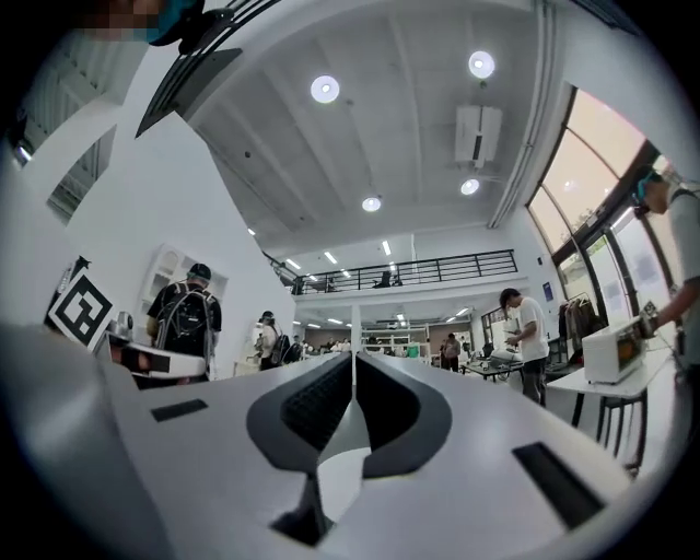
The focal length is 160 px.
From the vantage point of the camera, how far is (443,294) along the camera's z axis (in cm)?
432.5

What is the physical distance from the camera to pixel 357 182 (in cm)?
527.8

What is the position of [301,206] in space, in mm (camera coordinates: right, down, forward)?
(-2128, -2808, 6332)

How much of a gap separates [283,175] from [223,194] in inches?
146.13

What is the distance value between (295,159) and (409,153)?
11.637ft

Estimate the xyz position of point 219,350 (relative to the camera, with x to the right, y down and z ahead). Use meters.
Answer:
(-1.866, 1.064, 1.807)

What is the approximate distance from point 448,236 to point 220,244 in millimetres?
6349

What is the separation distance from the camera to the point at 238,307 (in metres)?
2.24

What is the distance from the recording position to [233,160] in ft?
14.00

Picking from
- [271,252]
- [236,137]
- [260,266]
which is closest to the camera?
[260,266]

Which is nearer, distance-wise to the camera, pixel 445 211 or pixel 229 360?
pixel 229 360

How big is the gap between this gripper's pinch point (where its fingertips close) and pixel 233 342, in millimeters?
2848

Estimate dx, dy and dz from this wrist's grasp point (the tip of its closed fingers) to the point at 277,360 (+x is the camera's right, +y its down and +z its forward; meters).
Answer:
(-1.139, 1.249, 2.093)

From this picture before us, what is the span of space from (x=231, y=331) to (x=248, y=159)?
5.54 meters

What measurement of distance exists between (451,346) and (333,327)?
6034 millimetres

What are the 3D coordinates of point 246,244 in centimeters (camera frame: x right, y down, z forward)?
(-181.1, -51.0, 250.0)

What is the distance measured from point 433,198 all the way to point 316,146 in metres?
4.33

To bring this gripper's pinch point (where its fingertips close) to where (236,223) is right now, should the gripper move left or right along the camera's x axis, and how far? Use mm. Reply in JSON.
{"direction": "left", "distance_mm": 1889}

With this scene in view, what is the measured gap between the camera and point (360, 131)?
3678 millimetres

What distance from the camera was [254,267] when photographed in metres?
2.65

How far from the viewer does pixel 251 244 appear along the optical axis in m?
2.62

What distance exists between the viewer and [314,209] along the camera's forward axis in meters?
6.52

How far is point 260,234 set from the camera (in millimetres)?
7974

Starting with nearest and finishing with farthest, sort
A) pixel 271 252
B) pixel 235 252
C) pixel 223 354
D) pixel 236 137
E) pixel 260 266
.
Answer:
pixel 223 354 < pixel 235 252 < pixel 260 266 < pixel 236 137 < pixel 271 252

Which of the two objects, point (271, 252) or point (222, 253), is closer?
point (222, 253)

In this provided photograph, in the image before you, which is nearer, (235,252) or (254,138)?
(235,252)

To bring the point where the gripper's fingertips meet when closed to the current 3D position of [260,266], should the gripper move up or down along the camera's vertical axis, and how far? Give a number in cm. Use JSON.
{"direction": "up", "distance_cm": 20.2}
